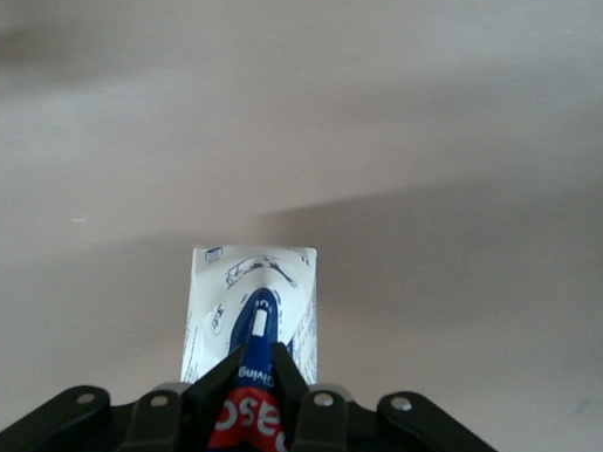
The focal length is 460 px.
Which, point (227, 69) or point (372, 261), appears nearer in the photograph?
point (227, 69)

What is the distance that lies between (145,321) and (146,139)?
160mm

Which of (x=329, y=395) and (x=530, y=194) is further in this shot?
(x=530, y=194)

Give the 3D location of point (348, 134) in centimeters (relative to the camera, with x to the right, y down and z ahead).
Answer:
(3.8, -7.5, 36.7)

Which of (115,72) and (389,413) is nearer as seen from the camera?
(389,413)

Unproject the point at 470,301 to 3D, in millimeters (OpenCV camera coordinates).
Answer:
(153, 68, 417)

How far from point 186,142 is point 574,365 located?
16.40 inches

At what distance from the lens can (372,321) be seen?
41.6cm

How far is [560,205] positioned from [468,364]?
0.550 ft

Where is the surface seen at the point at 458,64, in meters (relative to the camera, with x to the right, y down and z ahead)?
(0.124, -0.128, 0.358)

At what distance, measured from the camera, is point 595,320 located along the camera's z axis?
1.417ft

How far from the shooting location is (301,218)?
0.385 m

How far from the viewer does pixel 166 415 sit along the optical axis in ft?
0.340

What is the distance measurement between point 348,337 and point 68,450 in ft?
1.110

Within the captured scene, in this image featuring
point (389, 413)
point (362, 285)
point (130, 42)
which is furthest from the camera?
point (362, 285)

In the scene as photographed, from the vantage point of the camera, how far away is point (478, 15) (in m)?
0.348

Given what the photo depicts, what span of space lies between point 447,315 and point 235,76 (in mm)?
280

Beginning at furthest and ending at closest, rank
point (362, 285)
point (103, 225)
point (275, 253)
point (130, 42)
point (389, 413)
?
point (362, 285)
point (103, 225)
point (130, 42)
point (275, 253)
point (389, 413)

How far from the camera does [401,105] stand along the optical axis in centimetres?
36.4

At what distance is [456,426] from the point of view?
10.1 centimetres

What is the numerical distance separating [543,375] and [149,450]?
45.1 centimetres

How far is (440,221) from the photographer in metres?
0.394

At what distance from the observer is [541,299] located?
0.422 m
